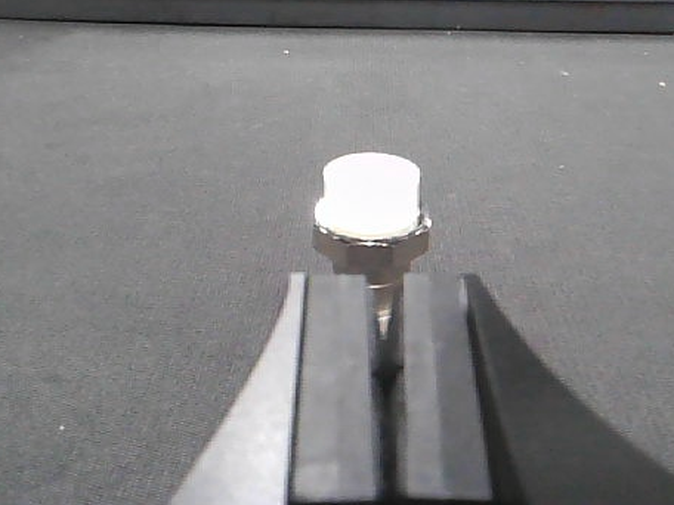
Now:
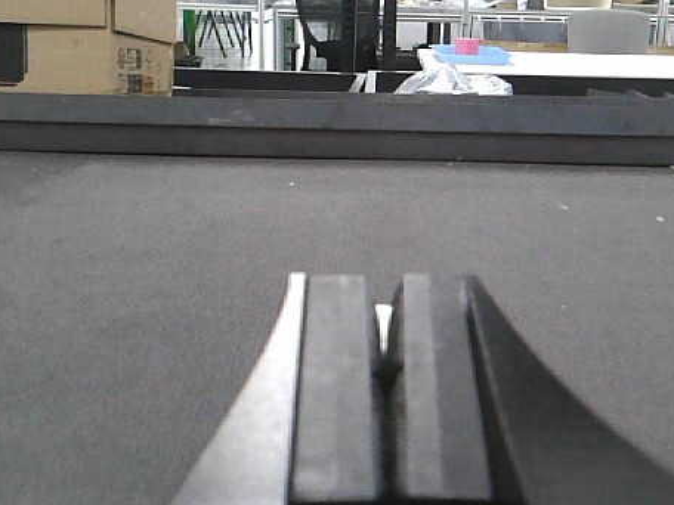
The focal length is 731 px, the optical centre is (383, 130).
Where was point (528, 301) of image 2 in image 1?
[526, 162]
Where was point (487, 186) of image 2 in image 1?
[486, 54]
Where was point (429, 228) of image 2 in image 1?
[427, 93]
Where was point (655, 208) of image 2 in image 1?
[657, 74]
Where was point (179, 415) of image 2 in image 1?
[179, 266]
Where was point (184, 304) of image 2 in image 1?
[180, 165]
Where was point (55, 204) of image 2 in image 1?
[44, 70]
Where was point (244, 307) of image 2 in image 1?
[241, 168]
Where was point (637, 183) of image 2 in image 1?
[640, 50]
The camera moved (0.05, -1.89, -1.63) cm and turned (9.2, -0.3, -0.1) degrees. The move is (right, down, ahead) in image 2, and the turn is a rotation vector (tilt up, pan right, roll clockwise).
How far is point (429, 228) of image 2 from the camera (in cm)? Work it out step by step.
Match in image 1: (427, 93)
Lens distortion: small
Corrected for the turn = (427, 93) rotated by (-9.2, 0.3, 0.1) degrees = (431, 211)
Shift in y = 211 - 228 = -17 px
Pixels from centre = 211 - 130 = 81 px
Depth = (focal length × move down - pixels from centre × move ahead) / shift = (731 × (-1.89) - 81 × (-1.63)) / (-17) = (-1381.59 - (-132.03)) / (-17) = -1249.56 / (-17) = 73.5 cm
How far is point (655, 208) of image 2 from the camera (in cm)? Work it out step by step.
Match in image 1: (657, 74)
Lens distortion: small
Corrected for the turn = (657, 74) rotated by (-9.2, 0.3, 0.1) degrees = (662, 192)
Shift in y = 192 - 208 = -16 px
Pixels from centre = 192 - 130 = 62 px
Depth = (focal length × move down - pixels from centre × move ahead) / shift = (731 × (-1.89) - 62 × (-1.63)) / (-16) = (-1381.59 - (-101.06)) / (-16) = -1280.53 / (-16) = 80.0 cm
